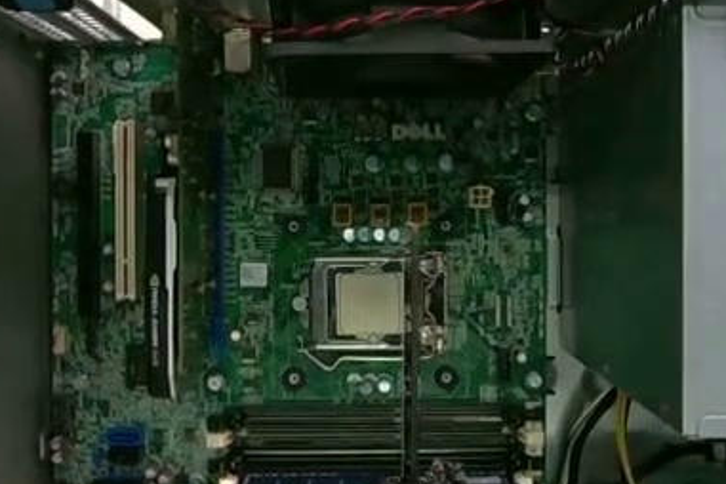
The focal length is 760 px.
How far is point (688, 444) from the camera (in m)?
0.384
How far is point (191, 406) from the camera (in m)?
0.372
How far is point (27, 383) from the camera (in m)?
0.344
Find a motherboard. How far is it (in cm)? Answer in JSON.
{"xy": [248, 227], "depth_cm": 37.3}
